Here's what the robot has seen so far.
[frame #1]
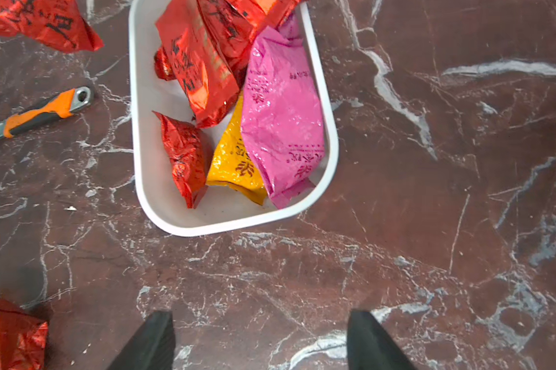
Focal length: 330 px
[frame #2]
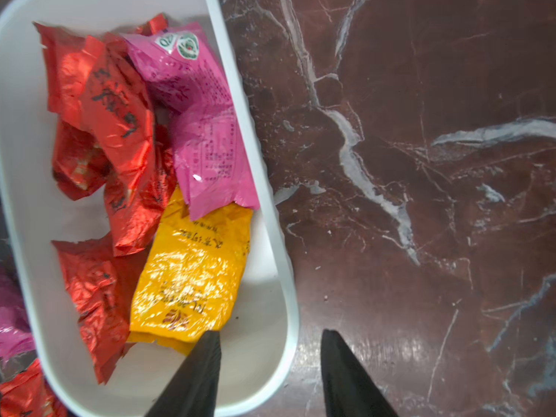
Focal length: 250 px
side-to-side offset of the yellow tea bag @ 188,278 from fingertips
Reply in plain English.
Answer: Estimate: 5.2 centimetres to the left.
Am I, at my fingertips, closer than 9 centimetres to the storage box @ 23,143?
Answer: No
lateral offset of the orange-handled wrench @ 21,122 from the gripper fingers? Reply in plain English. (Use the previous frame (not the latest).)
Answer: Estimate: 28.1 centimetres to the left.
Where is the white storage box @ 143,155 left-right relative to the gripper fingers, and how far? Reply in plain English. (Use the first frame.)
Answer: Just about 9.8 centimetres to the left.
